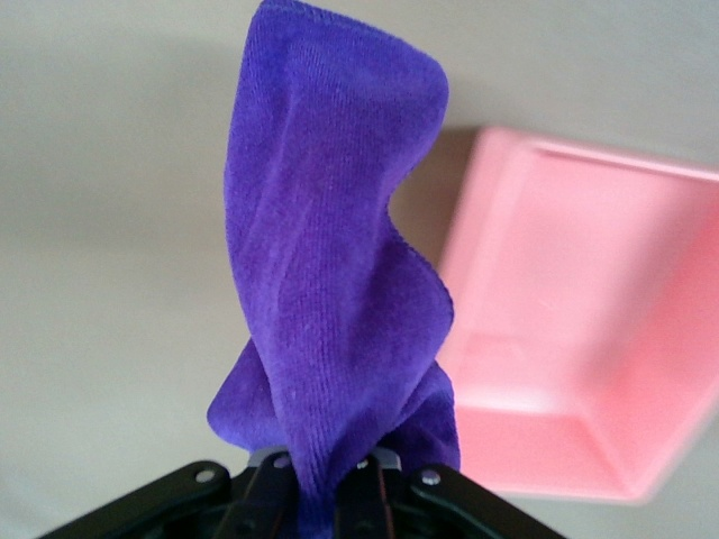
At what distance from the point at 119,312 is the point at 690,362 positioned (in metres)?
0.526

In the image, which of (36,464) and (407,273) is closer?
(407,273)

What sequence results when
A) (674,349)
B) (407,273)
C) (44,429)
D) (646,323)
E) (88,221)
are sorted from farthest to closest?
(44,429) → (646,323) → (674,349) → (88,221) → (407,273)

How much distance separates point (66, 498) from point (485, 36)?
696mm

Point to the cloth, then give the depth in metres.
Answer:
(326, 258), 0.112 metres

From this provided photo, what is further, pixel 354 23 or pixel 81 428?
pixel 81 428

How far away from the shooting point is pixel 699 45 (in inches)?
12.58

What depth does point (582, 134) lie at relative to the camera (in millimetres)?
348

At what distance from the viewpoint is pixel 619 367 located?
0.456 meters

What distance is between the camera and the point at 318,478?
102 millimetres

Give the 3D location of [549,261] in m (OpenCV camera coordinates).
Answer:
(0.174, -0.009, 0.402)

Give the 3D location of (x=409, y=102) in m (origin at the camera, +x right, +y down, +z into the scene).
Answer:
(0.014, -0.050, 0.129)

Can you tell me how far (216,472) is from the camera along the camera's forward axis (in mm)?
112

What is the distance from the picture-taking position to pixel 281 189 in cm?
12.6

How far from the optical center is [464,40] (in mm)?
312

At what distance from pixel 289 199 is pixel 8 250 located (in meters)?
0.386

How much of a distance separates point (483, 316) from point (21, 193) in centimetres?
42.0

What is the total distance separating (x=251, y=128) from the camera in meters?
0.134

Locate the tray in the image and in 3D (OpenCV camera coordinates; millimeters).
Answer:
[584, 326], at (227, 56, 440)
